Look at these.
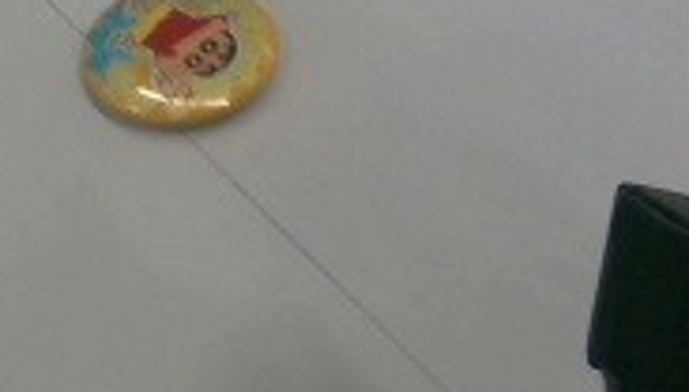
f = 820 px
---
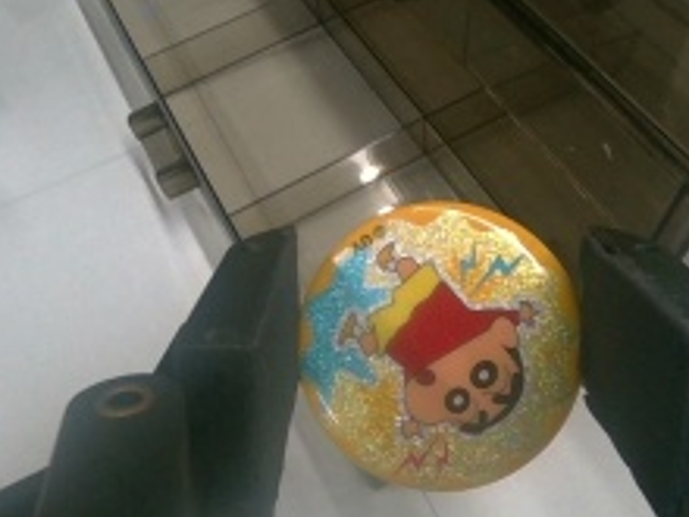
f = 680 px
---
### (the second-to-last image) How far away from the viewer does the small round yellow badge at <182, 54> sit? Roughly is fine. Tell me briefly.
About 17 centimetres.

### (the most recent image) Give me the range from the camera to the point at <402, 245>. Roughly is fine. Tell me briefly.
Estimated at 9 centimetres.

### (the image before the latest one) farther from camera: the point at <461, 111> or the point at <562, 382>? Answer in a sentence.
That would be the point at <461, 111>.

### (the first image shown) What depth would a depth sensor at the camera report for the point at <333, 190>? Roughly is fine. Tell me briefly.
Around 17 centimetres.

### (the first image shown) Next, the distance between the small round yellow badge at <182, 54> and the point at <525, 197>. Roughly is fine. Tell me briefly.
Just about 8 centimetres.

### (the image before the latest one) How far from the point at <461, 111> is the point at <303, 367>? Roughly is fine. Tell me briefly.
About 7 centimetres apart.

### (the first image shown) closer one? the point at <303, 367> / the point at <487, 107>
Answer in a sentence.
The closer one is the point at <303, 367>.

